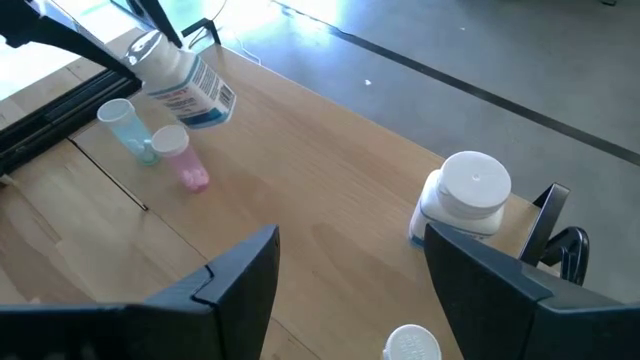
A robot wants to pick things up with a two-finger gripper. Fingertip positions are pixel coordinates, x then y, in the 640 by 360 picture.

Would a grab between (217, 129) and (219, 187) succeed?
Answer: No

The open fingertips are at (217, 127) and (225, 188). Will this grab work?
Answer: No

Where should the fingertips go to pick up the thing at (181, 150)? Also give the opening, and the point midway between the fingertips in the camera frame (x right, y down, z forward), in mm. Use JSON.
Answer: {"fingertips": [[155, 176], [209, 147]], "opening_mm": 48, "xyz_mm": [-116, -15, 263]}

